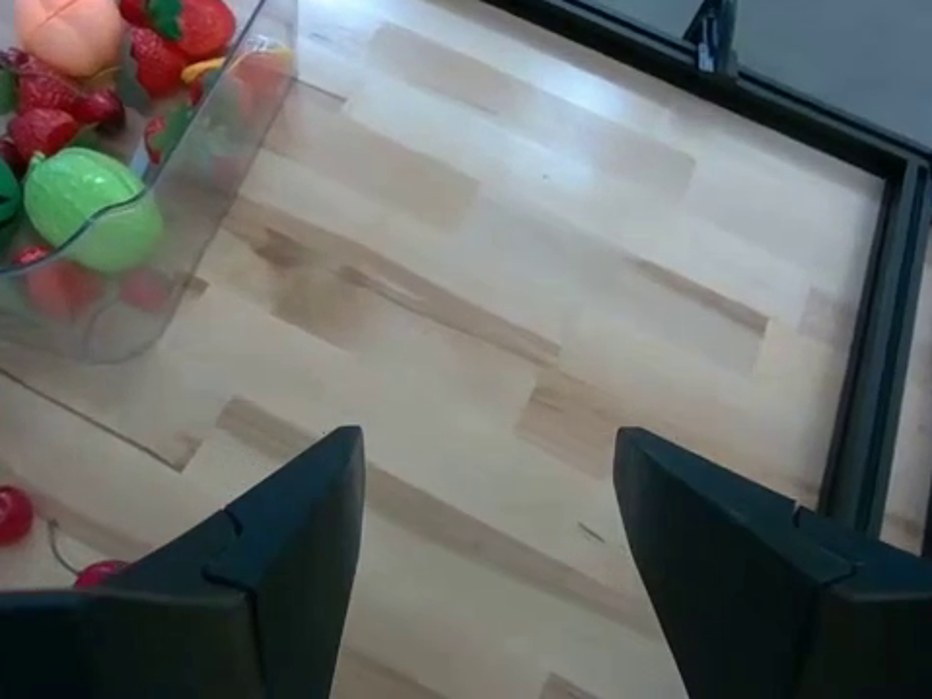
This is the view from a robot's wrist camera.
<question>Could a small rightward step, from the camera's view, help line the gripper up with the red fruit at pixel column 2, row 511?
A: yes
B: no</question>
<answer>B</answer>
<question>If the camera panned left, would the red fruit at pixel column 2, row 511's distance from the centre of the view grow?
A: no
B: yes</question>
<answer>A</answer>
